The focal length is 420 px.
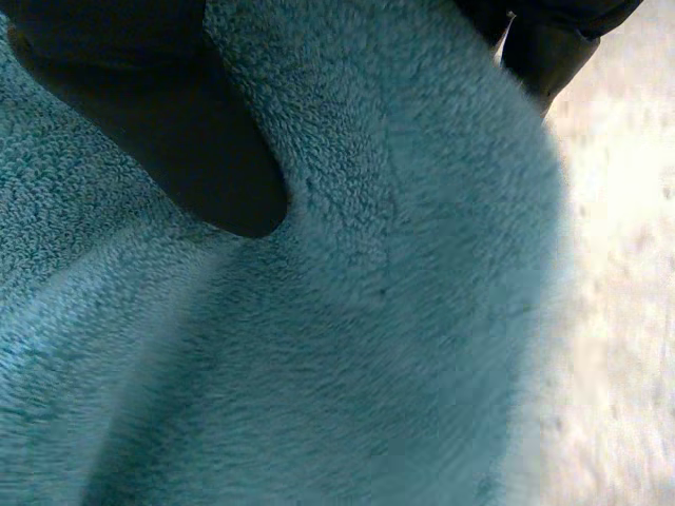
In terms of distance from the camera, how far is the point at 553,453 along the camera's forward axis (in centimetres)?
44.2

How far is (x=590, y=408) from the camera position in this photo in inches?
17.96

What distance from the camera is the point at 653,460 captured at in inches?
16.41

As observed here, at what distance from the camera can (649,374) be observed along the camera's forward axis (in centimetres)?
45.7

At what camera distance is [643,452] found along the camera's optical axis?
0.422 metres

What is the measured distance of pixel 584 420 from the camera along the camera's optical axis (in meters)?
0.451

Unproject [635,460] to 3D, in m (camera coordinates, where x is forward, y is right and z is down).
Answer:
(0.420, 0.308, 0.215)

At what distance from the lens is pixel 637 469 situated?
416mm

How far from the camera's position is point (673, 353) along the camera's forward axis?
1.517 ft

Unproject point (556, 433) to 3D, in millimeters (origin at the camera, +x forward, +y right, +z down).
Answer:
(452, 245, 203)

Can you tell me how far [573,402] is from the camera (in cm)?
46.4
